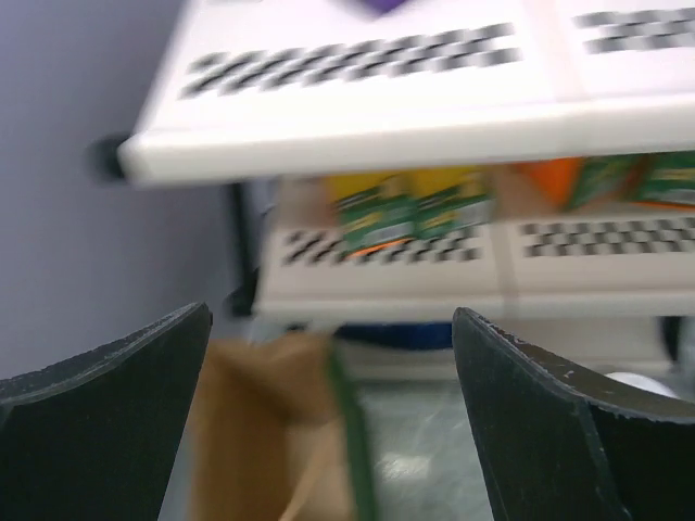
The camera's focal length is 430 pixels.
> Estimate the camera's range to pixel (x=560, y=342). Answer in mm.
551 mm
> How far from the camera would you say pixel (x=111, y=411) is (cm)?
8.8 cm
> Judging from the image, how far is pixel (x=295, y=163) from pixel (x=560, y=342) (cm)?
47.2 cm
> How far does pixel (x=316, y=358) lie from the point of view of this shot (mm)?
343 mm
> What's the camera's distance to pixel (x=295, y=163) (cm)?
22.9 cm
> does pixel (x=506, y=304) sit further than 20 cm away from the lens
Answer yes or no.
yes
